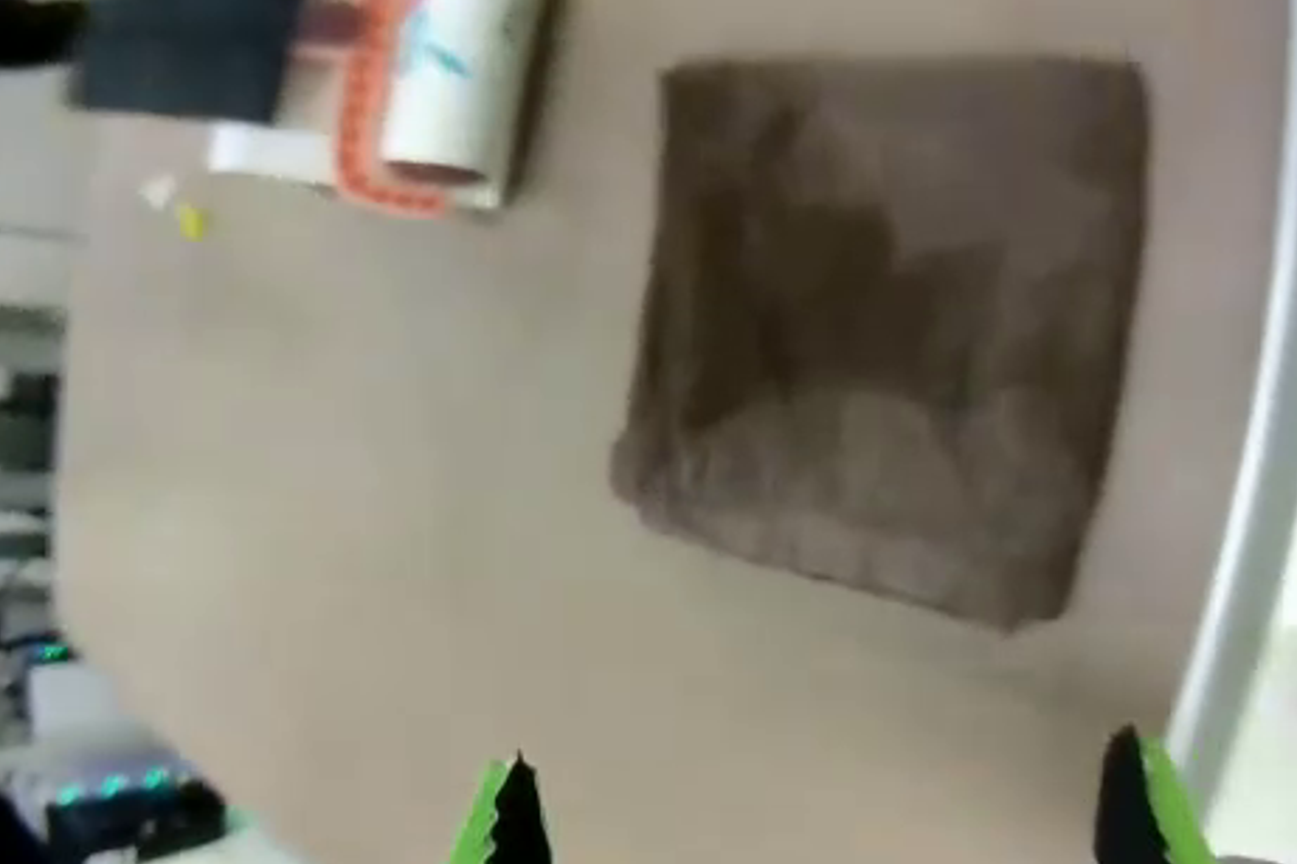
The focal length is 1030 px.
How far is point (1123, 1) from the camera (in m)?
0.247
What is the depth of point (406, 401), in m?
0.441
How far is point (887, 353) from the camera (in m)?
0.287
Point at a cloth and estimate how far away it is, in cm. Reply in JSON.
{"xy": [901, 246], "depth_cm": 28.8}
